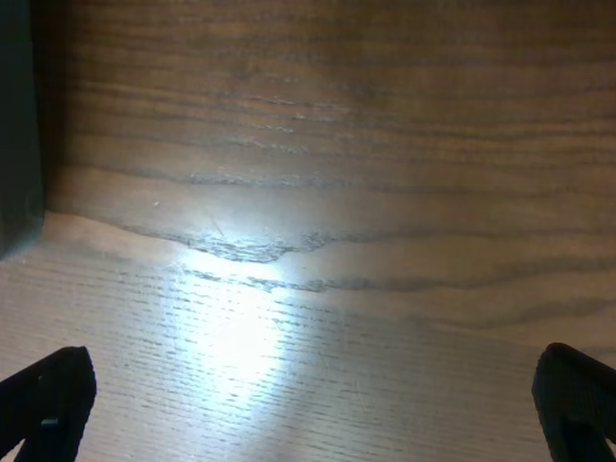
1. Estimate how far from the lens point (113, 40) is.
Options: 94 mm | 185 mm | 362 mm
185 mm
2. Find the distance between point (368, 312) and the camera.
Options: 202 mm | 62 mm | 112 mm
202 mm
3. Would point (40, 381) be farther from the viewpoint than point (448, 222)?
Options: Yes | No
No
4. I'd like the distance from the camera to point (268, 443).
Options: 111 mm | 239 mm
239 mm
